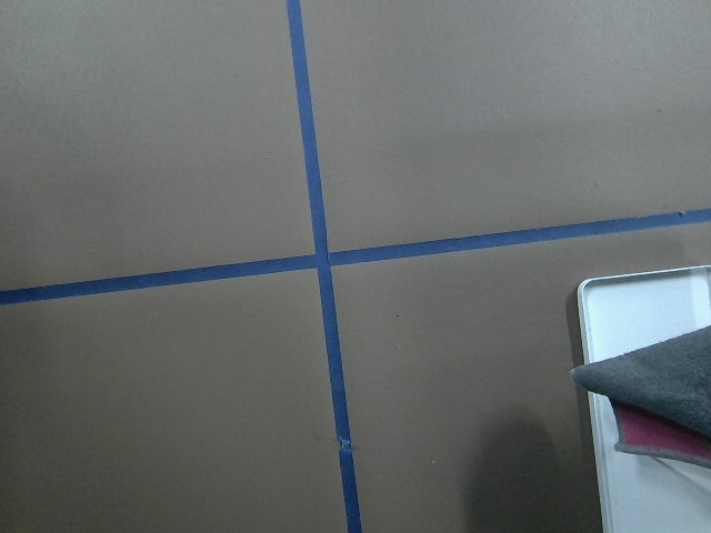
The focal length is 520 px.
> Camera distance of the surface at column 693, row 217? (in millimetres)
373
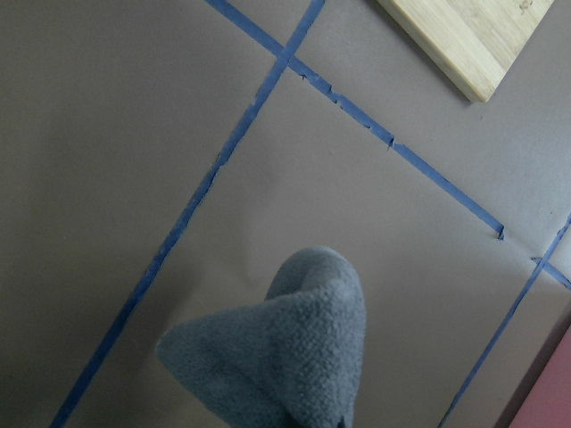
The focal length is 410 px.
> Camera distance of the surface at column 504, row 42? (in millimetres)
385
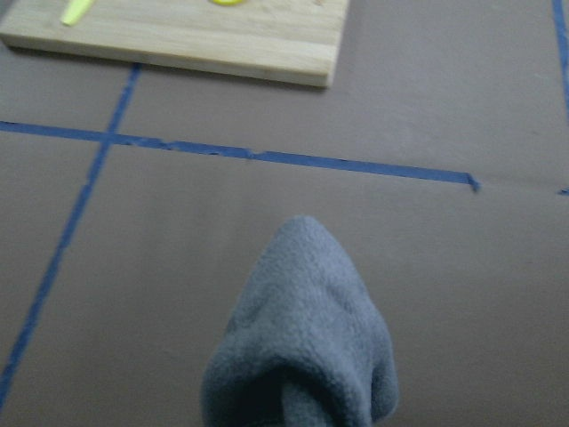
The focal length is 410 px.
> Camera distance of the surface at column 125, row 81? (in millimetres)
370
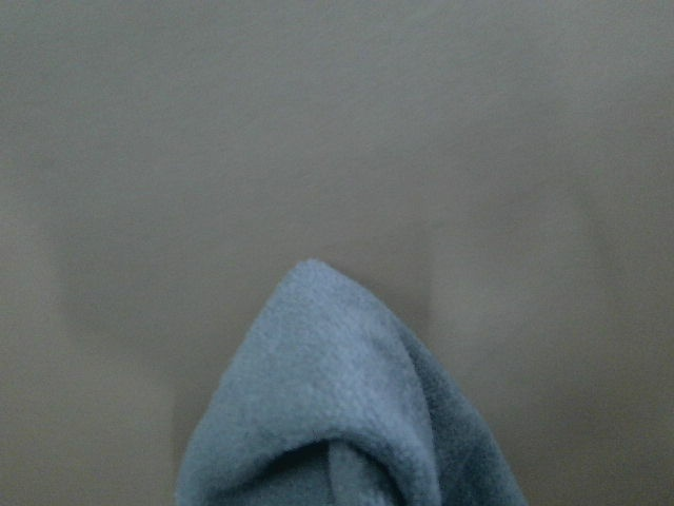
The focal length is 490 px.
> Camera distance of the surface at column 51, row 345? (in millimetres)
183
